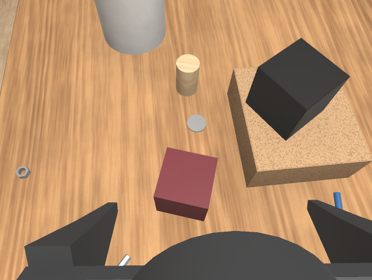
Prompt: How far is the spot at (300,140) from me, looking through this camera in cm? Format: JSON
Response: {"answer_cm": 24.6}

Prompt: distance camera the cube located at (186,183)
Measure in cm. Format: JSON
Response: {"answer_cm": 22.6}

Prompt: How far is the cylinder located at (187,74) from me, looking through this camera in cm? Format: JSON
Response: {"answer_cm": 28.0}

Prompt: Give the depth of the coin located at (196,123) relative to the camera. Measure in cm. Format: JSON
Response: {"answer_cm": 29.4}

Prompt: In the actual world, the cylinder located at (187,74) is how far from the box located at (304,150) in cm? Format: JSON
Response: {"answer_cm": 12.1}

